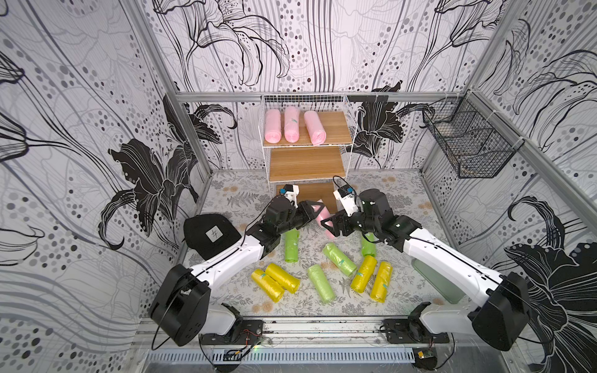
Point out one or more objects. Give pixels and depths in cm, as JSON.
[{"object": "white slotted cable duct", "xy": [279, 355], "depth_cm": 71.6}]
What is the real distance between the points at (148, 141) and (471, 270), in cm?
100.5
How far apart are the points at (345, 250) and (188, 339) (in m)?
0.64
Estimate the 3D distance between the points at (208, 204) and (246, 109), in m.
0.48
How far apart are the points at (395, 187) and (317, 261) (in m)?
0.57
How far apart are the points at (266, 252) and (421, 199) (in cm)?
84.2
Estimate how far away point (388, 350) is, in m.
0.72
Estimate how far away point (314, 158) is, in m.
0.94
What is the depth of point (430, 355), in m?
0.73
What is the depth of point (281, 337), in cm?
74.8
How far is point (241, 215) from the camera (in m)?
1.06
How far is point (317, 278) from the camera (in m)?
0.84
